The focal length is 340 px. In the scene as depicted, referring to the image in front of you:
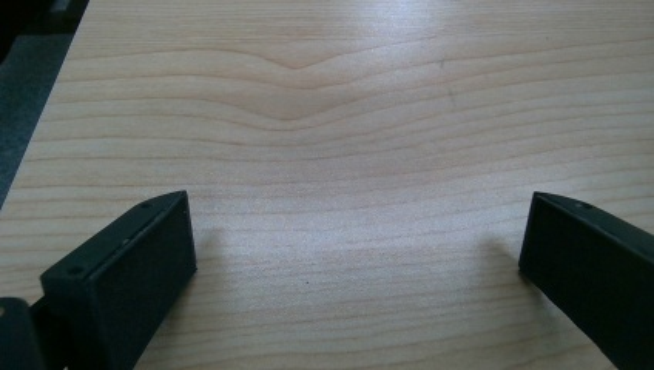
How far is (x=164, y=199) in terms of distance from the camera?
77 mm

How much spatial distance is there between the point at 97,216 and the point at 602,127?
17.2 cm

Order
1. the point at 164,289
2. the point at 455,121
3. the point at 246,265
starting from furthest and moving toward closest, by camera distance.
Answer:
the point at 455,121, the point at 246,265, the point at 164,289

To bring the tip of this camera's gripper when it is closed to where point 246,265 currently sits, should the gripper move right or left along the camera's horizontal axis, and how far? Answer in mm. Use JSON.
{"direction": "left", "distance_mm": 33}

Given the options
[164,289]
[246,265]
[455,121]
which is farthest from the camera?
[455,121]

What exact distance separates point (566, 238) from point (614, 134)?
7.3cm

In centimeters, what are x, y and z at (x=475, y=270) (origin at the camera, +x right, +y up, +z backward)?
(4.3, -2.5, -9.6)

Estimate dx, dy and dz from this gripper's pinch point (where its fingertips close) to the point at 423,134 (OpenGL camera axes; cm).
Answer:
(2.4, 2.5, -0.3)

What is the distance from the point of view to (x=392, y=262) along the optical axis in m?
0.097

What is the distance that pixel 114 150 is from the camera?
113 mm

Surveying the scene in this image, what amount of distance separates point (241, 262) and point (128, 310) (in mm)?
38

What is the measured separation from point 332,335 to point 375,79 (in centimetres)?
9.0

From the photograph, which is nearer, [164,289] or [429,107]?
[164,289]

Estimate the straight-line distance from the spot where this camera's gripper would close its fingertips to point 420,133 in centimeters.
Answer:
3.4

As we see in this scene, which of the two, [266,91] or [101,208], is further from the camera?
[266,91]

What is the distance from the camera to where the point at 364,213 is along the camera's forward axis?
10.4 cm

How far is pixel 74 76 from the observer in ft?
0.416

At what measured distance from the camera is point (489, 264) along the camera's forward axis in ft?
0.318

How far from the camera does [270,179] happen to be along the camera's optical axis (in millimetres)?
108

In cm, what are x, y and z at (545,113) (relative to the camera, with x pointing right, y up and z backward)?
(7.9, 2.6, -12.0)

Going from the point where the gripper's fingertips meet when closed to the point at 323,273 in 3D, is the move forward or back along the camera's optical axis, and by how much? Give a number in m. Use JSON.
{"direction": "back", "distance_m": 0.018}

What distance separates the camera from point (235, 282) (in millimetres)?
94

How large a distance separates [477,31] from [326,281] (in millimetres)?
119

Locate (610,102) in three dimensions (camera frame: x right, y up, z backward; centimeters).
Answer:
(10.4, 3.1, -12.3)

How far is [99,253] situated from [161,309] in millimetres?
20

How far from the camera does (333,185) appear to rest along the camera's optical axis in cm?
10.8

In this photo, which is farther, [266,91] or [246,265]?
[266,91]
